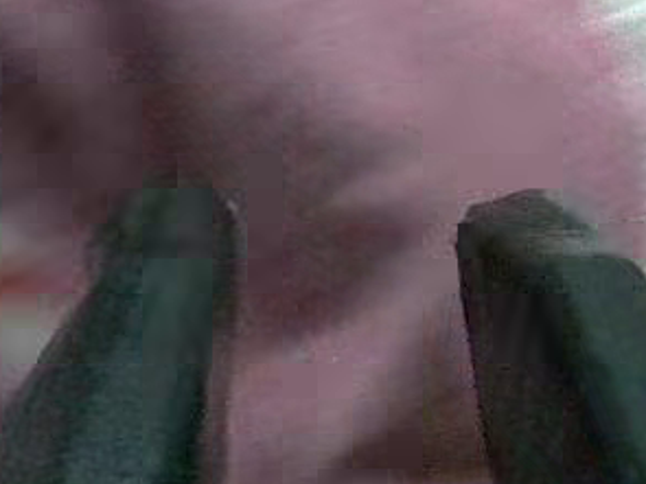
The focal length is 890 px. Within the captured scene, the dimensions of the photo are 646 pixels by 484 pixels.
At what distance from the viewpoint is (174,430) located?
0.201 ft

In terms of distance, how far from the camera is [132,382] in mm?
63

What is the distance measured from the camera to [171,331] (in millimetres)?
68

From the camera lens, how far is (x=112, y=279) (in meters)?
0.072

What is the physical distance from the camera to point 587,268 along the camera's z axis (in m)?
0.074

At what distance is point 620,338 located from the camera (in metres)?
0.067

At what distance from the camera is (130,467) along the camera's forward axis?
2.31 inches

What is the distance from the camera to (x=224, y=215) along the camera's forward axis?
9.1 cm
